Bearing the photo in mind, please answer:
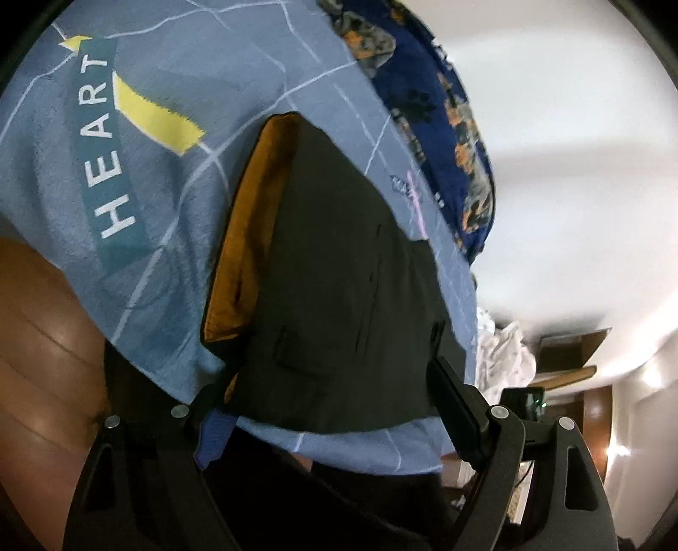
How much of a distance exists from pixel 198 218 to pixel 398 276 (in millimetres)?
193

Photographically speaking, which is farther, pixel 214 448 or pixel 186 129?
pixel 186 129

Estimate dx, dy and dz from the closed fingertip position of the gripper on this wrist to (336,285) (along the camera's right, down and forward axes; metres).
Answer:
(-0.002, -0.035, 0.028)

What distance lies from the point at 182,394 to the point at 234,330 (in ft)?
0.140

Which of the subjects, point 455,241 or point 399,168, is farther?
point 455,241

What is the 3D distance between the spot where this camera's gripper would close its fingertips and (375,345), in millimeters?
77

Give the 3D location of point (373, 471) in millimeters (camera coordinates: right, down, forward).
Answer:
(29, 158, 179)

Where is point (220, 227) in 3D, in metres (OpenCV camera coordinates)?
(-0.060, -0.029, 0.119)

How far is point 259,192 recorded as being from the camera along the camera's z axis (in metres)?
0.132

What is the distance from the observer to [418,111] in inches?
15.72

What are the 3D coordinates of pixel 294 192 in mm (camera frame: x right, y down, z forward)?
(-24, -50, 132)

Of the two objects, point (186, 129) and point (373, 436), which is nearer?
point (186, 129)

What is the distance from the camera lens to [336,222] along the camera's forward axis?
6.29 inches

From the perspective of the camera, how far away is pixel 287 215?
128 mm

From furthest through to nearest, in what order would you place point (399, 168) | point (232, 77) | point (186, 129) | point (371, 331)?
point (399, 168) → point (371, 331) → point (232, 77) → point (186, 129)

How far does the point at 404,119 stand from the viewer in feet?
1.360

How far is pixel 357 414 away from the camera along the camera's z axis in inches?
6.74

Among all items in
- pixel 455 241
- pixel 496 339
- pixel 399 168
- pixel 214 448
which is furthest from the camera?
pixel 496 339

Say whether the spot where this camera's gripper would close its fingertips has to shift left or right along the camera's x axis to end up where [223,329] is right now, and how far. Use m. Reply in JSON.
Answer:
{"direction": "left", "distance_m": 0.057}

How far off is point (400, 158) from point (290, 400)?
1.349 ft

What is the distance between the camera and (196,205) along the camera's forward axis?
10.4 centimetres

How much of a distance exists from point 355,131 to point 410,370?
0.947 feet

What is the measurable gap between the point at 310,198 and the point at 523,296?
136.0cm

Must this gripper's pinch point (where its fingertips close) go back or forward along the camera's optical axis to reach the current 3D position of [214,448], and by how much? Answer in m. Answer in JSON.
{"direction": "back", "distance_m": 0.060}

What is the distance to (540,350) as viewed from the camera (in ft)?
4.562

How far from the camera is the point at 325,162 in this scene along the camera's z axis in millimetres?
154

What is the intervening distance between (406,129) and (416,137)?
0.090 feet
